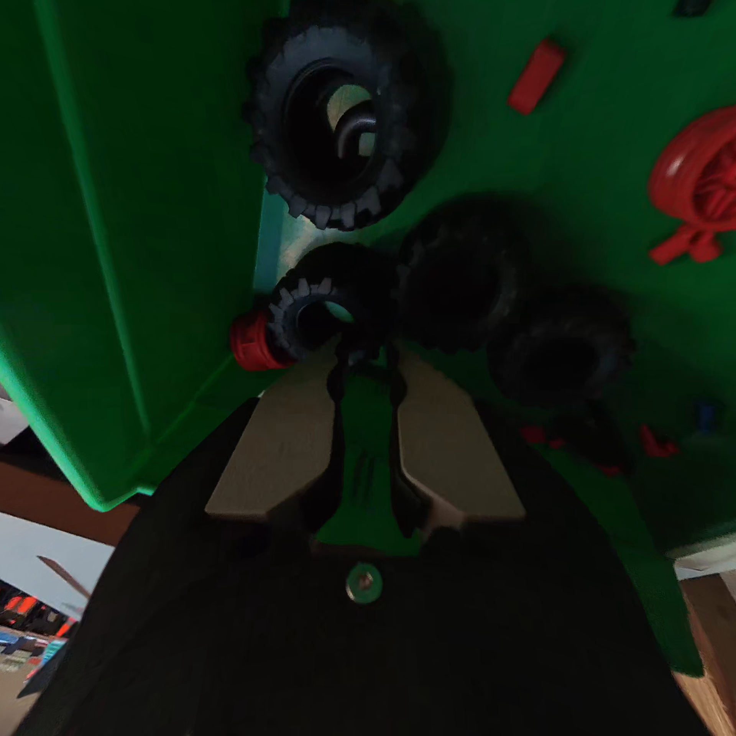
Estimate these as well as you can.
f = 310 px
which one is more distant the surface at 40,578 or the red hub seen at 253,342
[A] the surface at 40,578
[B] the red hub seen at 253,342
[A] the surface at 40,578
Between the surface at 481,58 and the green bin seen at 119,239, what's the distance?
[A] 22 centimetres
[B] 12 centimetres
[B] 12 centimetres
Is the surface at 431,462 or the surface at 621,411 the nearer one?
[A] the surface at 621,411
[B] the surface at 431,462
[B] the surface at 431,462
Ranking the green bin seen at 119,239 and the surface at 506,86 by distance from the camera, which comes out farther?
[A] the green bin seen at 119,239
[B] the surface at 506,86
[B] the surface at 506,86
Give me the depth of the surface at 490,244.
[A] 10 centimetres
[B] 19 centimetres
[A] 10 centimetres
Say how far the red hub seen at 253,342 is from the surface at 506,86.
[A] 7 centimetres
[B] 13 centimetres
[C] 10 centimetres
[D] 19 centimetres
[B] 13 centimetres
